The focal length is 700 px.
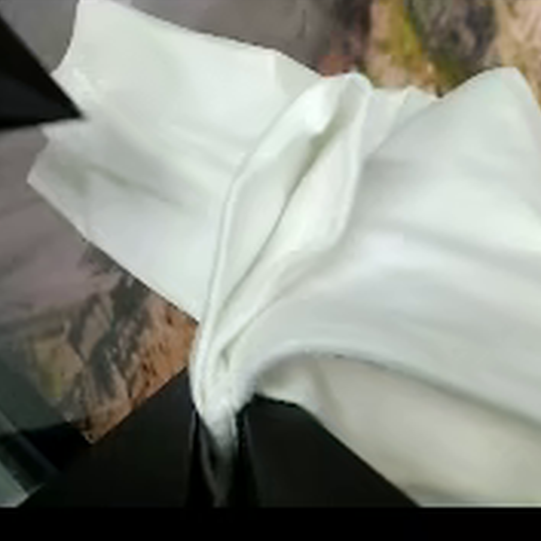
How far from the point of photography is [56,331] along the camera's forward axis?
65.2cm

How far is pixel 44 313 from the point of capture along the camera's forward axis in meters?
0.67

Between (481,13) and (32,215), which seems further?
(32,215)

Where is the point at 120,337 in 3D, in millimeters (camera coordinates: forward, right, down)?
(600, -130, 59)

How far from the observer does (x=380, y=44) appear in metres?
0.50

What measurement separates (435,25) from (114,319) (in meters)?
0.34

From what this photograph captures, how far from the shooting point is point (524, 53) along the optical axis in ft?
1.44

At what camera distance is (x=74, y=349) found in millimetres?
632

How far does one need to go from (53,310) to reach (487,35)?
1.443 ft

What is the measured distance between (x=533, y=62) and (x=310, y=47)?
0.534ft

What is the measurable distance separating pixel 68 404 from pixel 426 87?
15.98 inches

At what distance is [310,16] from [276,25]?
0.03 metres

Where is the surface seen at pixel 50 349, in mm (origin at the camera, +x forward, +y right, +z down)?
(652, -210, 76)

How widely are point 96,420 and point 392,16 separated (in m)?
0.40

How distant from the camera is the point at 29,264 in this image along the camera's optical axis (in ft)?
2.27

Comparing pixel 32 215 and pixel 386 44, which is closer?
pixel 386 44

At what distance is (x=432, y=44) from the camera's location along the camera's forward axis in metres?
0.47

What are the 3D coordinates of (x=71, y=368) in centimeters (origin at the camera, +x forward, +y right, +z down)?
(63.0, -18.3, 9.0)

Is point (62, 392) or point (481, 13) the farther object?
point (62, 392)

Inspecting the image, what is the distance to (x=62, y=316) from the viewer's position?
64.9cm

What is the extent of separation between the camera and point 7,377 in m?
0.68
